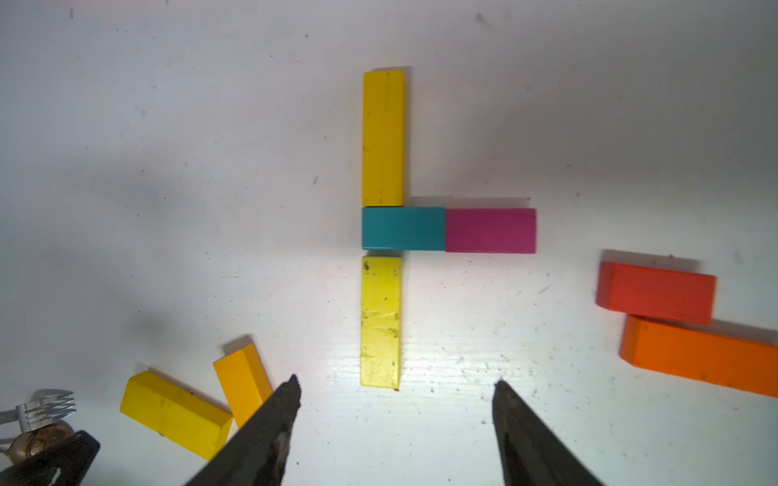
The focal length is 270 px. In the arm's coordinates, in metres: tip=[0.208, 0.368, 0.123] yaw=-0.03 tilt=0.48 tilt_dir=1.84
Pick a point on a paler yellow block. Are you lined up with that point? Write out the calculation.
Paler yellow block: pixel (381, 322)
Where the gripper would land: (411, 312)
Error right in the image ≈ -0.021 m
Error up in the image ≈ -0.004 m
Image right, in the arm's axes = (cos(yaw), sin(yaw)) = (cos(-0.03), sin(-0.03)) = (1.000, -0.030)
Image up, in the arm's axes = (-sin(yaw), cos(yaw)) = (0.030, 1.000)
Move = error right × image right + error up × image up = -0.021 × (1.000, -0.030) + (-0.004) × (0.030, 1.000) = (-0.021, -0.003) m
New position = tip + move = (0.208, 0.368) + (-0.021, -0.003) = (0.187, 0.365) m
Distance to move = √((-0.021)² + (-0.003)²) = 0.021 m
Lined up (within 0.02 m)? 0.021 ≥ 0.02, so no
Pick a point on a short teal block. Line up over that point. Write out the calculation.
Short teal block: pixel (402, 229)
Where the gripper would land: (411, 312)
Error right in the image ≈ -0.006 m
Error up in the image ≈ 0.059 m
Image right, in the arm's axes = (cos(yaw), sin(yaw)) = (cos(-0.03), sin(-0.03)) = (1.000, -0.030)
Image up, in the arm's axes = (-sin(yaw), cos(yaw)) = (0.030, 1.000)
Move = error right × image right + error up × image up = -0.006 × (1.000, -0.030) + 0.059 × (0.030, 1.000) = (-0.004, 0.059) m
New position = tip + move = (0.208, 0.368) + (-0.004, 0.059) = (0.204, 0.427) m
Distance to move = √((-0.004)² + 0.059²) = 0.059 m
Lined up before moving (within 0.02 m)? 0.059 ≥ 0.02, so no
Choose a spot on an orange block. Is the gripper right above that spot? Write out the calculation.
Orange block: pixel (699, 357)
Where the gripper would land: (411, 312)
Error right in the image ≈ 0.183 m
Error up in the image ≈ -0.017 m
Image right, in the arm's axes = (cos(yaw), sin(yaw)) = (cos(-0.03), sin(-0.03)) = (1.000, -0.030)
Image up, in the arm's axes = (-sin(yaw), cos(yaw)) = (0.030, 1.000)
Move = error right × image right + error up × image up = 0.183 × (1.000, -0.030) + (-0.017) × (0.030, 1.000) = (0.182, -0.022) m
New position = tip + move = (0.208, 0.368) + (0.182, -0.022) = (0.390, 0.346) m
Distance to move = √(0.182² + (-0.022)²) = 0.183 m
Lined up (within 0.02 m)? 0.183 ≥ 0.02, so no
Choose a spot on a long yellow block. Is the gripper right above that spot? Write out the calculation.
Long yellow block: pixel (383, 139)
Where the gripper would land: (411, 312)
Error right in the image ≈ -0.020 m
Error up in the image ≈ 0.118 m
Image right, in the arm's axes = (cos(yaw), sin(yaw)) = (cos(-0.03), sin(-0.03)) = (1.000, -0.030)
Image up, in the arm's axes = (-sin(yaw), cos(yaw)) = (0.030, 1.000)
Move = error right × image right + error up × image up = -0.020 × (1.000, -0.030) + 0.118 × (0.030, 1.000) = (-0.016, 0.119) m
New position = tip + move = (0.208, 0.368) + (-0.016, 0.119) = (0.192, 0.487) m
Distance to move = √((-0.016)² + 0.119²) = 0.120 m
Lined up (within 0.02 m)? 0.120 ≥ 0.02, so no
